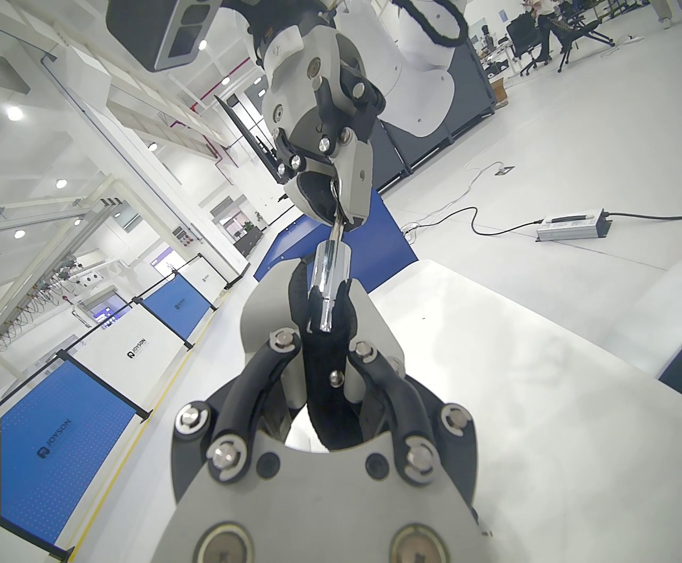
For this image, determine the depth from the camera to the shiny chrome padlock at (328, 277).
I'd estimate 5 in.
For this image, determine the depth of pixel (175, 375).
I'd estimate 141 in.
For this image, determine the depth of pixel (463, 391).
I'd estimate 13 in.
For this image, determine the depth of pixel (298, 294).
I'd estimate 5 in.
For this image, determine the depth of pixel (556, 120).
I'd estimate 88 in.
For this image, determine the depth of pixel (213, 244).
I'd estimate 233 in.
